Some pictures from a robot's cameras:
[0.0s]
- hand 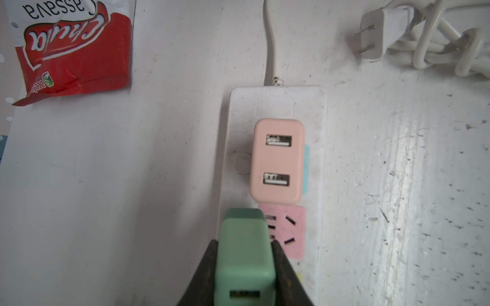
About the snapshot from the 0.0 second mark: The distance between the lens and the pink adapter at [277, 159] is 8.6 cm.
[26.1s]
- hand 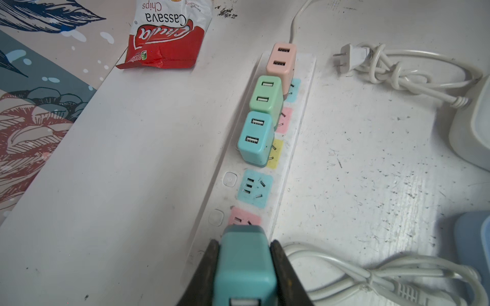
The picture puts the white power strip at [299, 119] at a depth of 20.8 cm.
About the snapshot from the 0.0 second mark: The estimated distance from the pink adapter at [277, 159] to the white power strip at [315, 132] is 5.6 cm.
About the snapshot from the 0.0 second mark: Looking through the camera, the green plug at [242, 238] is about 8.3 cm away.
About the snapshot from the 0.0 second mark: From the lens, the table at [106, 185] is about 20.7 cm away.
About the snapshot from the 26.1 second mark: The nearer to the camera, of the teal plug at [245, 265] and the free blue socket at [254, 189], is the teal plug.
